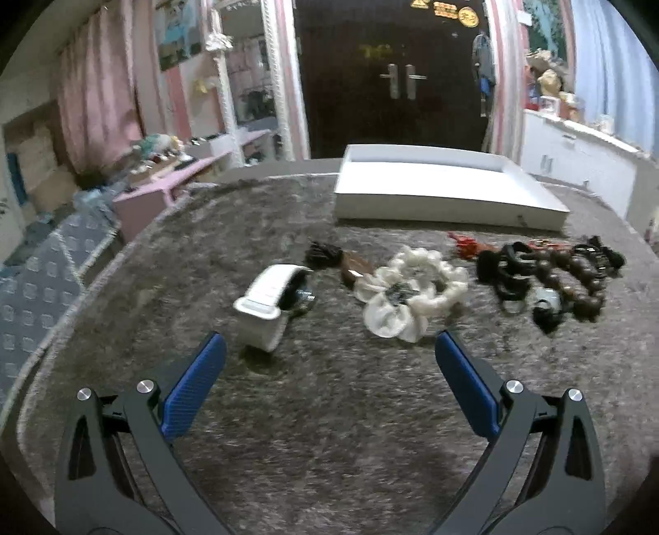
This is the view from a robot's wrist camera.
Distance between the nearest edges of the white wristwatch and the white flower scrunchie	3.9 centimeters
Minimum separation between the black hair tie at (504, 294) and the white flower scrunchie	4.5 centimeters
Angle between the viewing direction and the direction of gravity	50 degrees
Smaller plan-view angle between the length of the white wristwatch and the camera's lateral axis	65 degrees
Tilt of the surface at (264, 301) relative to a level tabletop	11 degrees
